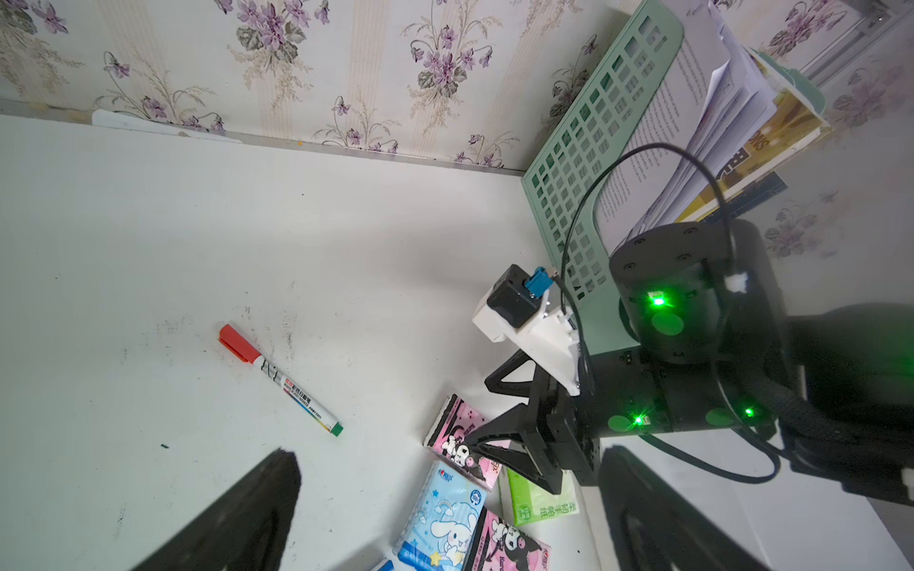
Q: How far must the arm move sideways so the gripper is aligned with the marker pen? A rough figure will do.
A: Should be 0.16 meters to the left.
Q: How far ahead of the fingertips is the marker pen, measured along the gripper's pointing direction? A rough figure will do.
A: Roughly 0.16 meters.
